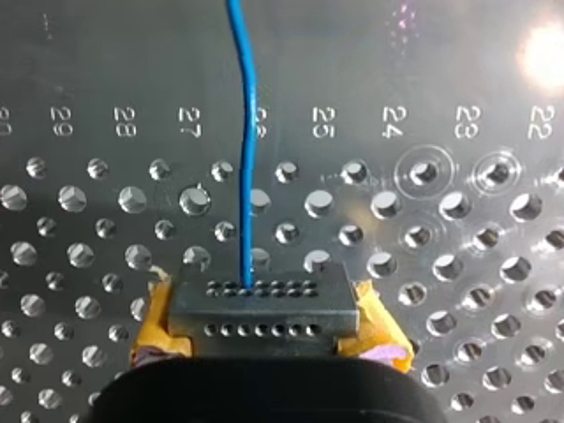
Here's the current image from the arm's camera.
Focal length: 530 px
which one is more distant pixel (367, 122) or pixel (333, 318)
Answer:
Pixel (367, 122)
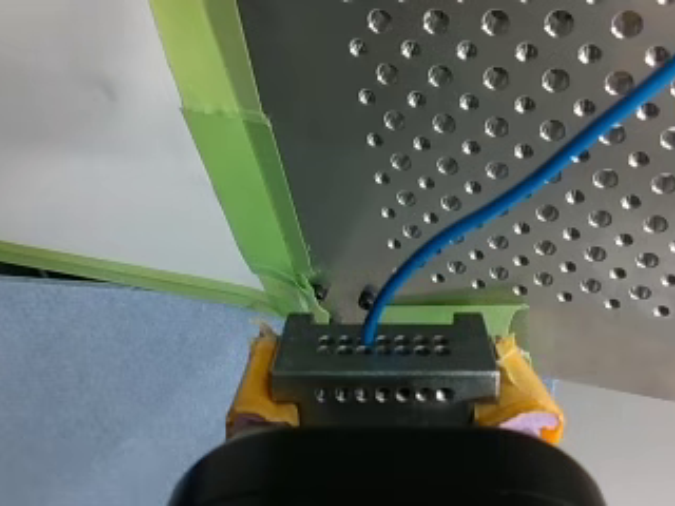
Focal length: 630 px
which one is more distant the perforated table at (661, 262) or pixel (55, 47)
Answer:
Pixel (55, 47)
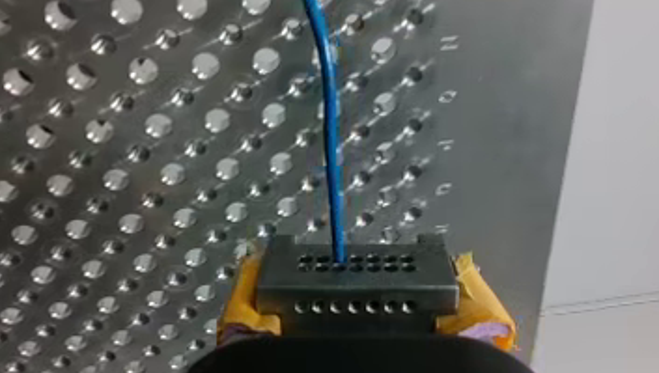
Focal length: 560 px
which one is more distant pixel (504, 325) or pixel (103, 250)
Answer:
Pixel (103, 250)
